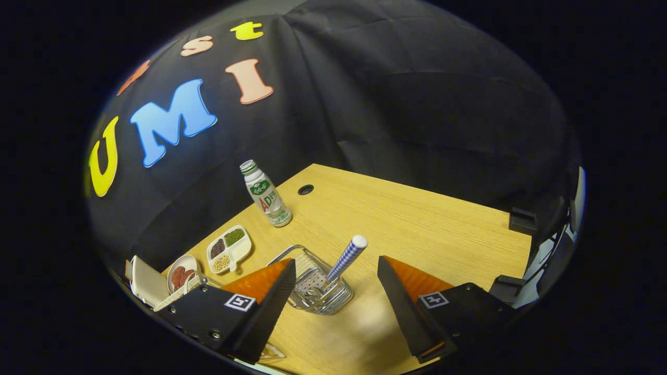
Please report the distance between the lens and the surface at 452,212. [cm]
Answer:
Roughly 31.3 cm.
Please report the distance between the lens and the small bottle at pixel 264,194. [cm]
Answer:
Roughly 36.2 cm.
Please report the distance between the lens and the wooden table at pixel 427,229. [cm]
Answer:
Roughly 30.4 cm.
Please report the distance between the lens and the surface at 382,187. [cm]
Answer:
Roughly 46.3 cm.
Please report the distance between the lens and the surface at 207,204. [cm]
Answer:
Roughly 54.1 cm.
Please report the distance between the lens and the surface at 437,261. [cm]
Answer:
Roughly 23.8 cm.
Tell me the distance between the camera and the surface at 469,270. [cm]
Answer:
19.3 cm.
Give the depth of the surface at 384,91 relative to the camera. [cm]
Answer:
Its depth is about 55.6 cm.
